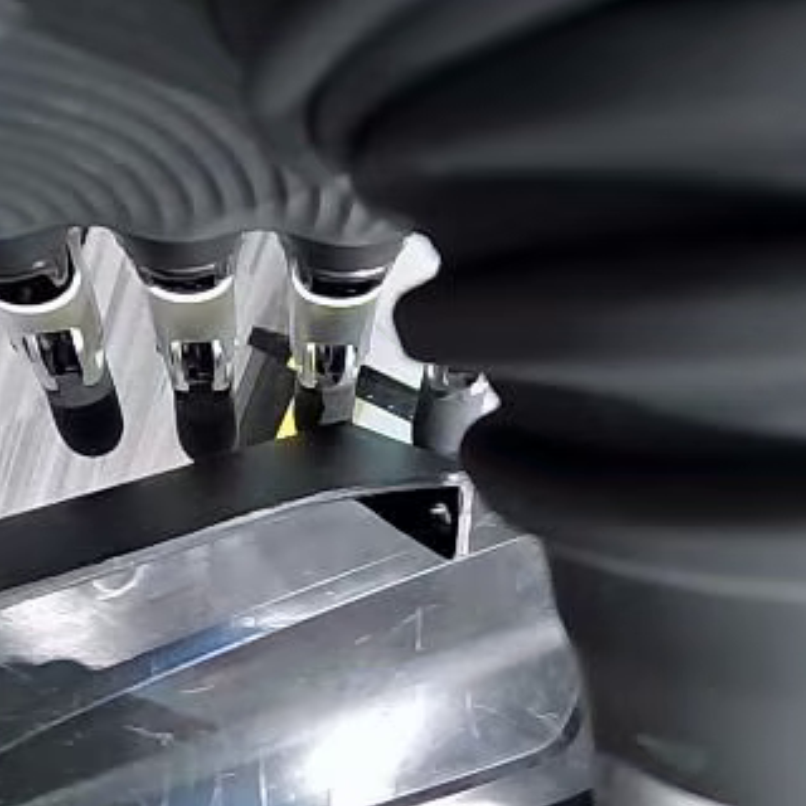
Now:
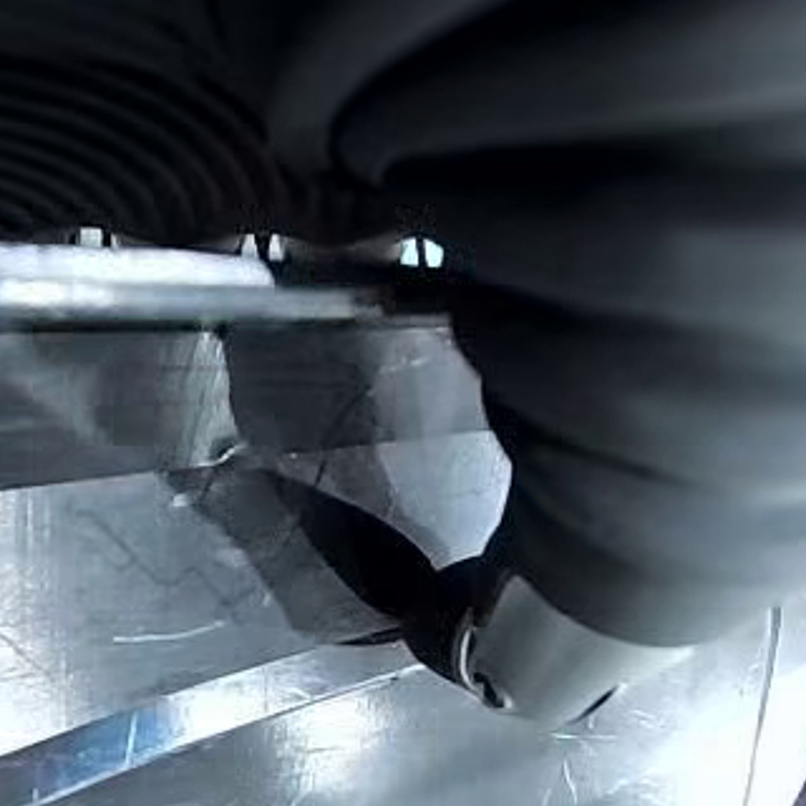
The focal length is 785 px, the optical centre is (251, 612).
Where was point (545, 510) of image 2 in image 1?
on the gripper
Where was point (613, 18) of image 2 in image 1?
on the gripper
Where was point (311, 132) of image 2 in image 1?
on the gripper
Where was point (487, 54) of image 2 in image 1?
on the gripper
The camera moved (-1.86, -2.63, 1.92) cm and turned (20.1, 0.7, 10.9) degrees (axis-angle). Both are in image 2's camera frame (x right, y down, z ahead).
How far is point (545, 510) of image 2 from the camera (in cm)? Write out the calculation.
Same point in image 1: it moves with the camera, so can't triangulate
Estimated depth ~ 7.2 cm
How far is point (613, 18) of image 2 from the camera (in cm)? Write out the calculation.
Same point in image 1: it moves with the camera, so can't triangulate
Estimated depth ~ 4.4 cm
